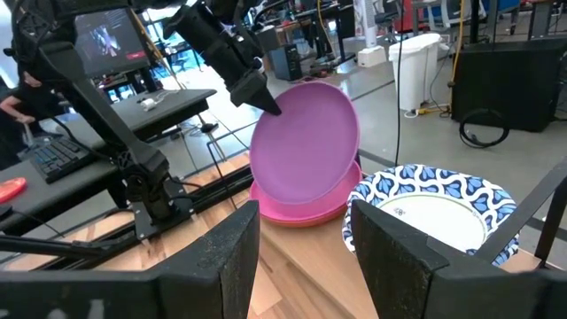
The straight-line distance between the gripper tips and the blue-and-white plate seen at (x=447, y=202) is 36 centimeters.
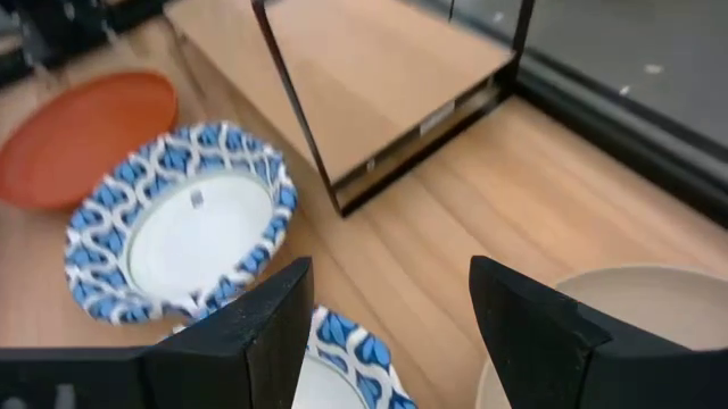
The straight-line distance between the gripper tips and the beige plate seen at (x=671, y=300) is 23 centimeters.
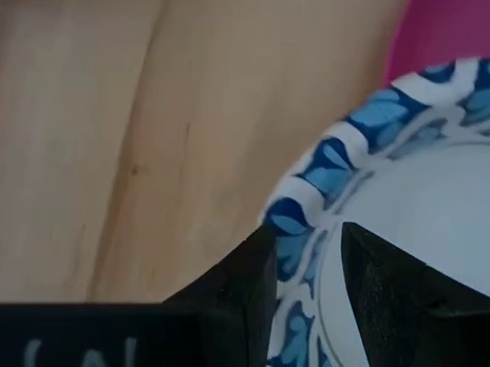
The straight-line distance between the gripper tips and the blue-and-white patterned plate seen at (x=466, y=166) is 9 centimeters.
